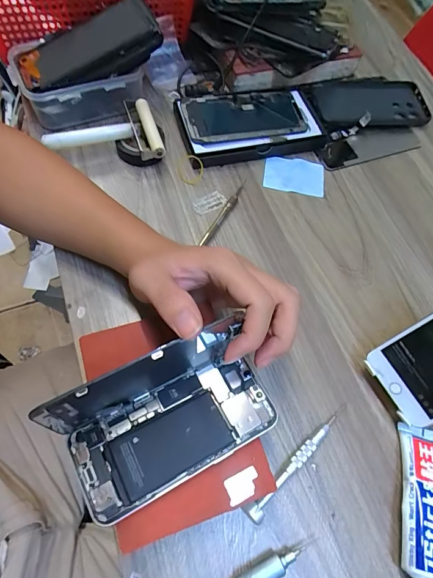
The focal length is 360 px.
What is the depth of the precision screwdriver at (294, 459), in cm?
29.9
